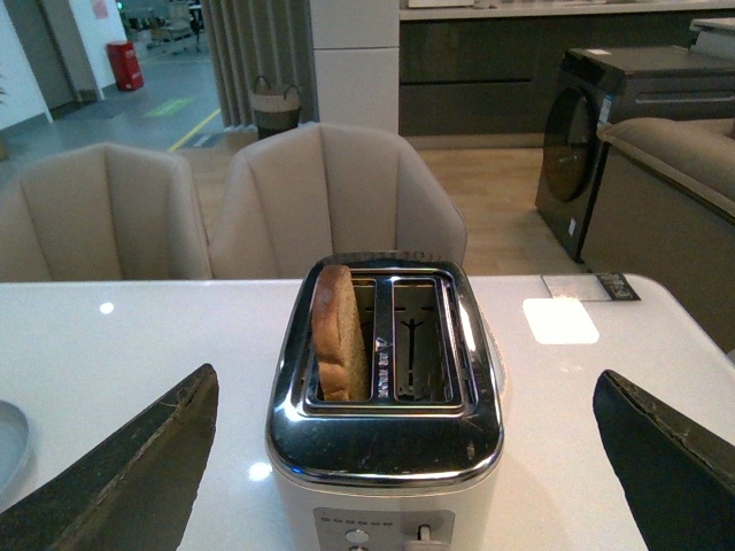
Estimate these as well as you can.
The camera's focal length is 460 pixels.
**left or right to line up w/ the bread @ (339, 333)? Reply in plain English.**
Compared with the jaws, the bread @ (339, 333) is off to the left.

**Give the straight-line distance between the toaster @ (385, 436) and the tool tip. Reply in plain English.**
Measured from the fingertips, the toaster @ (385, 436) is 7.4 in away.

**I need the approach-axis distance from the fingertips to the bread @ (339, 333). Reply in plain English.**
Projected onto the approach axis, the distance from the fingertips to the bread @ (339, 333) comes to 7.0 in.

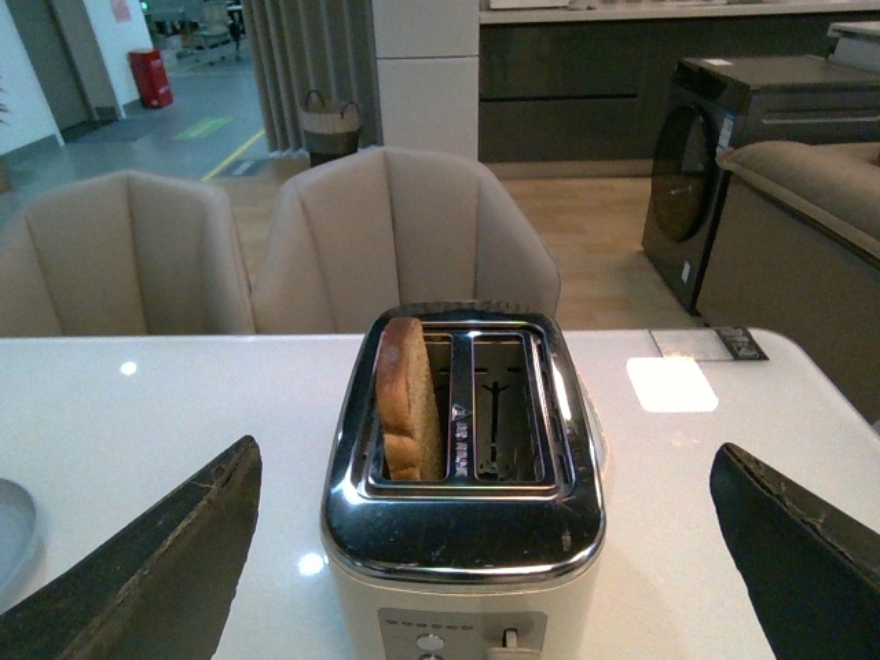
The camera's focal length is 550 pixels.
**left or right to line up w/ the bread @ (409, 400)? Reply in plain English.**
Compared with the jaws, the bread @ (409, 400) is off to the left.

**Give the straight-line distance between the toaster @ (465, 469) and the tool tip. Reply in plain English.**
Measured from the fingertips, the toaster @ (465, 469) is 8.3 in away.

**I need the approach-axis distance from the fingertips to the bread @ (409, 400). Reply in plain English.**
Projected onto the approach axis, the distance from the fingertips to the bread @ (409, 400) comes to 7.0 in.

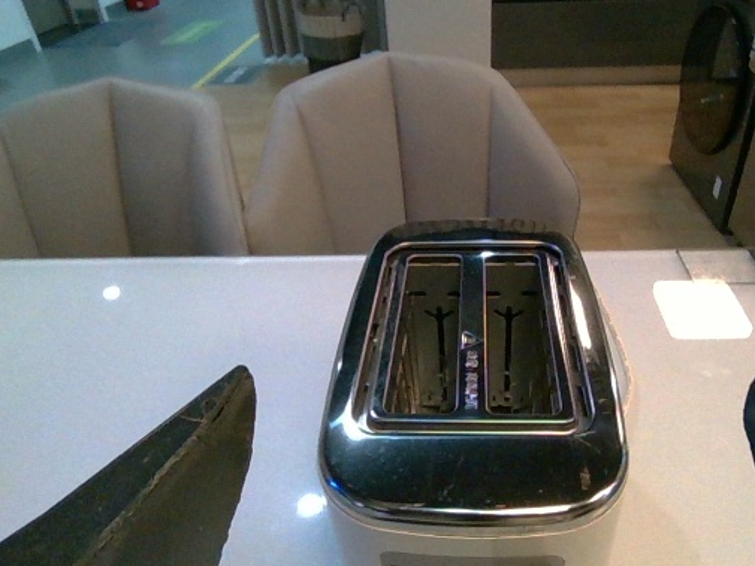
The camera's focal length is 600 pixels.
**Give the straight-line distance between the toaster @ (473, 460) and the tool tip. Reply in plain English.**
Measured from the fingertips, the toaster @ (473, 460) is 7.4 in away.

